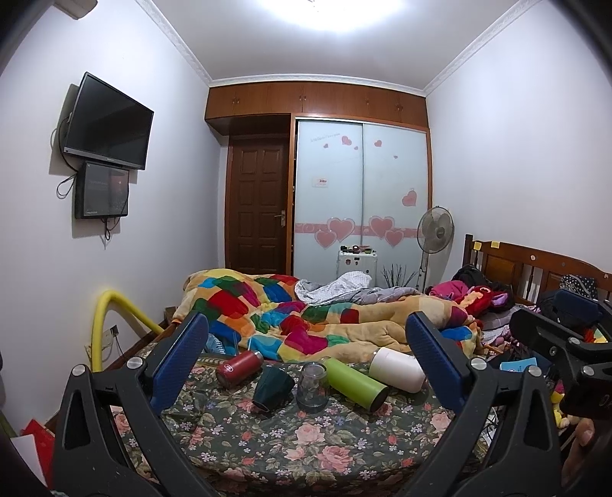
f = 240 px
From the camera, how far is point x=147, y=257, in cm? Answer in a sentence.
Looking through the camera, point x=147, y=257 is about 147.7 centimeters away.

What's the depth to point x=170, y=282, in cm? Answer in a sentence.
From the lens, point x=170, y=282 is about 181.4 centimeters away.

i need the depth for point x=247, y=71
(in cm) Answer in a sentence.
The range from the camera to point x=247, y=71 is 200.7 centimeters.

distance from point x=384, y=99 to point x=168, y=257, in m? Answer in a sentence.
Taking depth into account, point x=384, y=99 and point x=168, y=257 are 2.764 meters apart.

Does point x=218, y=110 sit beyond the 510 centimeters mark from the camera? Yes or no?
no

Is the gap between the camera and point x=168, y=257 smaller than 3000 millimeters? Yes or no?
yes

